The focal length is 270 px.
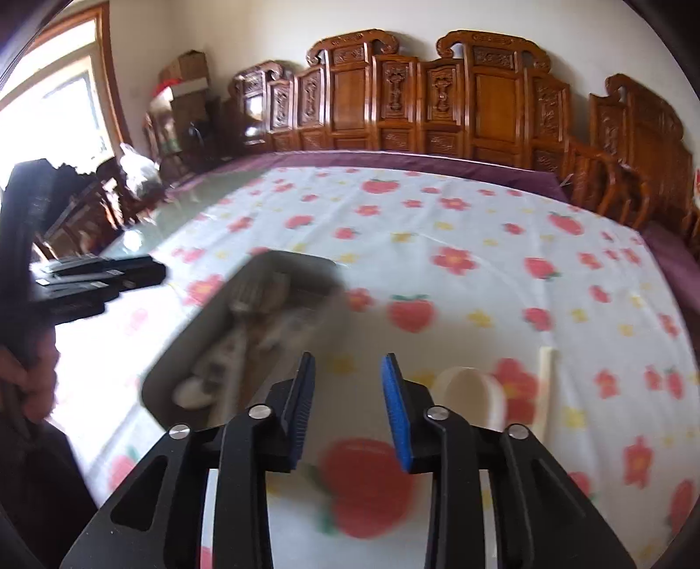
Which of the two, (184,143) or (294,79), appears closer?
(294,79)

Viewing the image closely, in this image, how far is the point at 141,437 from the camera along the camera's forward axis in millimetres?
185

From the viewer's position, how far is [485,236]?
35.4 cm

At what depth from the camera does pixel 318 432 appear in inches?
7.55

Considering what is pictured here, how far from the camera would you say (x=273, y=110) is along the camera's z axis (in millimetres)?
1316

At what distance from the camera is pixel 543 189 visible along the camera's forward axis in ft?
2.337

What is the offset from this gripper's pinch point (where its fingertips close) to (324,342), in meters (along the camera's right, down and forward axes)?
(-0.021, 0.004, 0.097)

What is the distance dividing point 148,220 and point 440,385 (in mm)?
903

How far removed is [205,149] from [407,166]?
1.411 m

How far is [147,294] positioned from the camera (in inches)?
14.15

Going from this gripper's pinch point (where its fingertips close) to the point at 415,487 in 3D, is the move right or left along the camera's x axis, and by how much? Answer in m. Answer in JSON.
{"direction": "right", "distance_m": 0.046}

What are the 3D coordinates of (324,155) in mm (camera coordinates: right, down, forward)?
(-117, -677, 1180)

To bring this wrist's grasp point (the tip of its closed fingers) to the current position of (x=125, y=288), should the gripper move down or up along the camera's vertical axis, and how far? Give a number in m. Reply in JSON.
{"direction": "up", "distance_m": 0.041}

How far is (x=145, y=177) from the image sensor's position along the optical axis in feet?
4.350

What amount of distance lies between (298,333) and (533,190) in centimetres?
90.3

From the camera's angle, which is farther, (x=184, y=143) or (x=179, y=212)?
(x=184, y=143)

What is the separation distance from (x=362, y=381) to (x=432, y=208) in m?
0.328

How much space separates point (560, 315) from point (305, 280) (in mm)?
293

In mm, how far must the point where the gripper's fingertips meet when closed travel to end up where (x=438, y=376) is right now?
118

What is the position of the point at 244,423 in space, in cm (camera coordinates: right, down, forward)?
(-3.1, 3.8, 6.9)

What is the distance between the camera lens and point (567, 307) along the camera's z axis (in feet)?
0.784

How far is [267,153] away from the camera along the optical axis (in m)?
1.480

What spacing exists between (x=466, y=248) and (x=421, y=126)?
984mm

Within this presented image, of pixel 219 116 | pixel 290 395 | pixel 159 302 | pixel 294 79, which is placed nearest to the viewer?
pixel 290 395

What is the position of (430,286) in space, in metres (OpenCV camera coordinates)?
(0.092, -0.011, 0.294)

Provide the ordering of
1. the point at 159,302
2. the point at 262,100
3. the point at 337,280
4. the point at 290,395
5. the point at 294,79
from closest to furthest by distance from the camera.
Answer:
the point at 290,395
the point at 337,280
the point at 159,302
the point at 294,79
the point at 262,100
